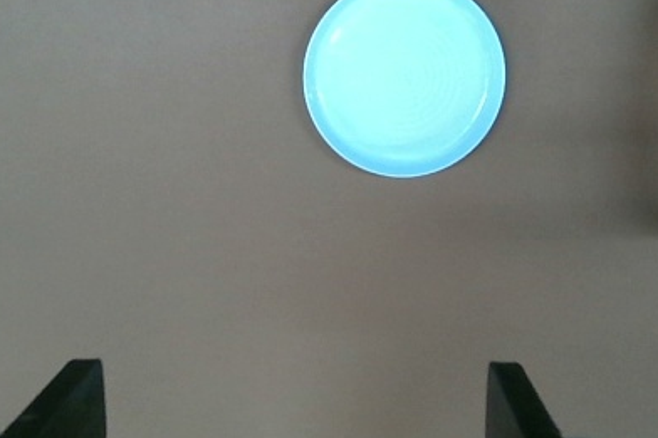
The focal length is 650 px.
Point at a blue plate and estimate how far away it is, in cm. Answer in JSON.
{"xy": [403, 76], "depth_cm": 61.3}
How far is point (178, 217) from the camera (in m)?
0.65
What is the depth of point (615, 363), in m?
0.65
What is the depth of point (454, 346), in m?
0.66
